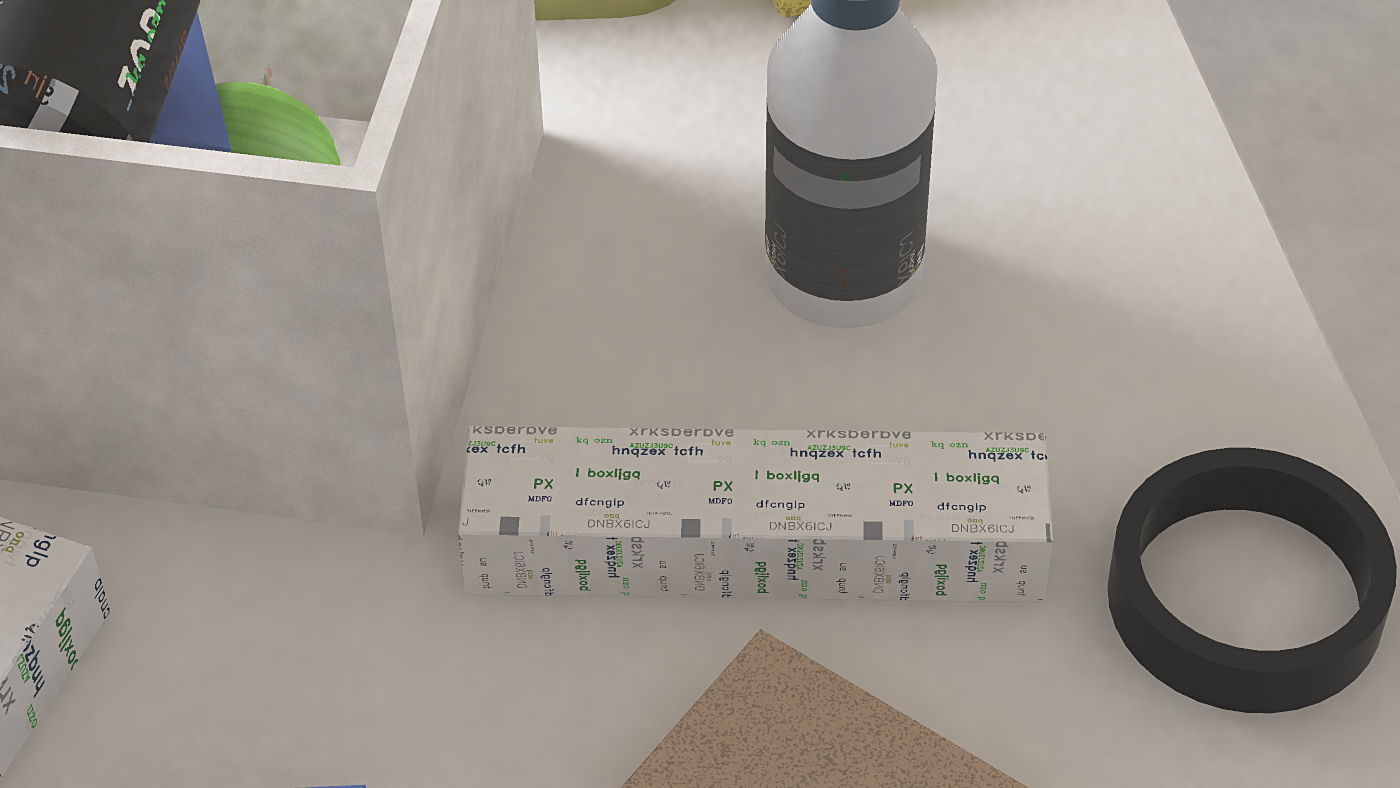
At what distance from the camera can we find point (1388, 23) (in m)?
2.207

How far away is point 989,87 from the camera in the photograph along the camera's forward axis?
111.9cm

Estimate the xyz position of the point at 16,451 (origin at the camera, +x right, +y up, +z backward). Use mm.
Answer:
(-236, -20, -983)

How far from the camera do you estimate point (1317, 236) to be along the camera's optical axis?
206.3cm

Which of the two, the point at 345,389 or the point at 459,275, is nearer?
the point at 345,389

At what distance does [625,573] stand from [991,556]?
122 mm

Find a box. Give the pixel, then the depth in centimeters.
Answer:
[756,513], 94.1 centimeters

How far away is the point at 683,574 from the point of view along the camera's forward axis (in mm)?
951

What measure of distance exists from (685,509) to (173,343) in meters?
0.176

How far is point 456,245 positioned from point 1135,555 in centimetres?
25.2

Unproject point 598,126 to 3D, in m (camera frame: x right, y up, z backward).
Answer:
(-0.040, 0.104, -1.108)

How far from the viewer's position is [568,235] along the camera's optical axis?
107.1 cm

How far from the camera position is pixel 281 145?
0.968 meters

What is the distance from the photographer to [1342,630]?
92.1cm

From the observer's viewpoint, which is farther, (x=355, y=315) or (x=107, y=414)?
(x=107, y=414)

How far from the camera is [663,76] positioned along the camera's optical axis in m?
1.125

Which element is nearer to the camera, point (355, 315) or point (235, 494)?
point (355, 315)

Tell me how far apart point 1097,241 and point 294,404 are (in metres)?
0.316
